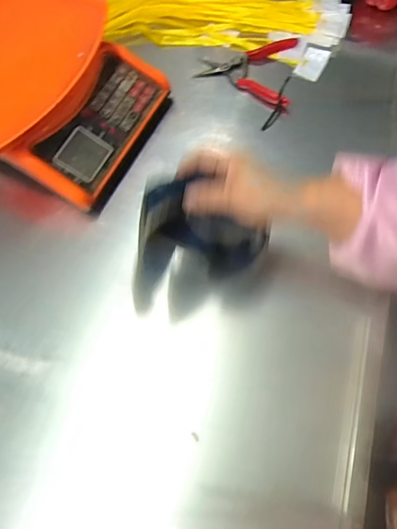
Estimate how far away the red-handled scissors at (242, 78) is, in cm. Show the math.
Opposite edges: (195, 77), (298, 41)
Real span parallel to the image plane ≈ 17.6 cm
Span in pixels = √((298 − 195)² + (77 − 41)²) = 109 px
Focal length ≈ 400 px
Distance from the camera = focal length × real span / span in pixels = 400 × 17.6 / 109 = 64.6 cm
